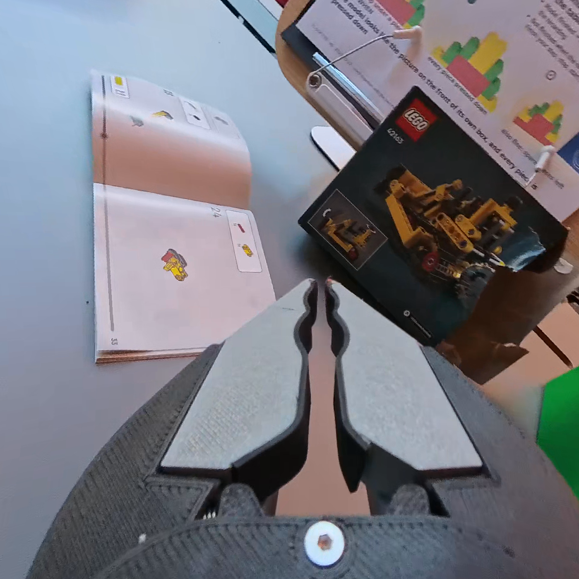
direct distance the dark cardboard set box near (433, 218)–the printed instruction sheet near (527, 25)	17.8 cm
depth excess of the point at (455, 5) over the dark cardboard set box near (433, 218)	4.4 cm
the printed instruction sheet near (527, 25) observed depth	25.8 cm
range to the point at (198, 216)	24.0 cm
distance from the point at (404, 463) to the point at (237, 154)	25.3 cm
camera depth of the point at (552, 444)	24.3 cm
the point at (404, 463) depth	6.0 cm
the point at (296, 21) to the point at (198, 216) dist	21.4 cm
